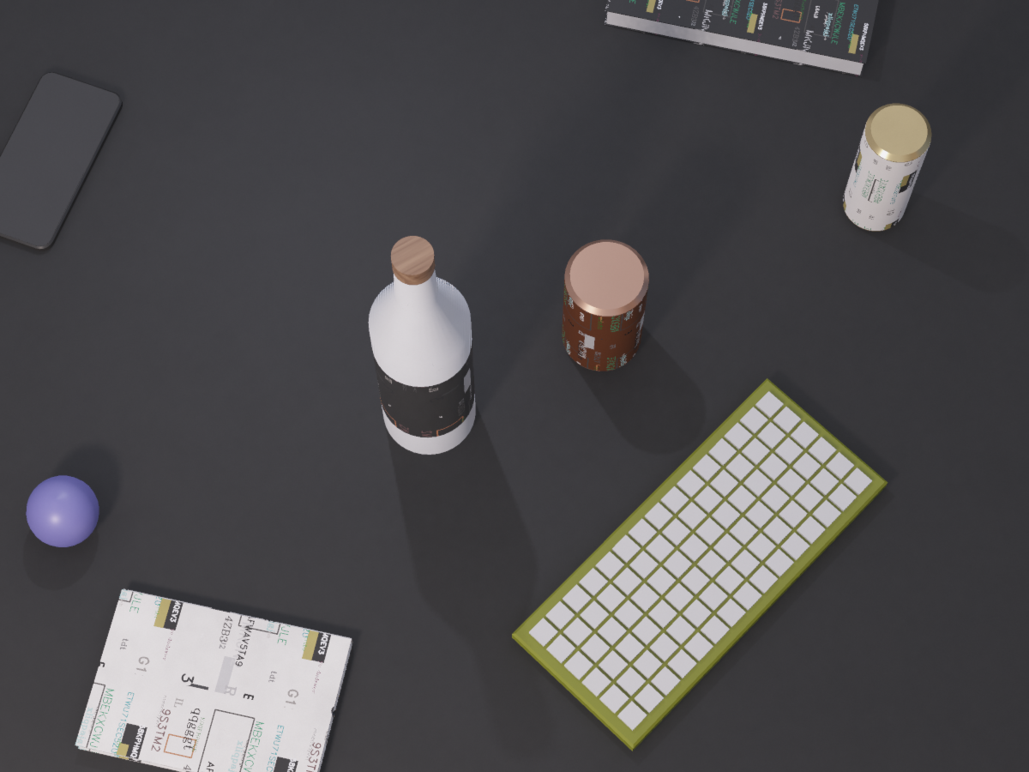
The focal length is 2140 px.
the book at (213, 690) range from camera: 1.7 m
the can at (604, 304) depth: 1.7 m
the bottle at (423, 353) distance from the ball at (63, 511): 0.3 m
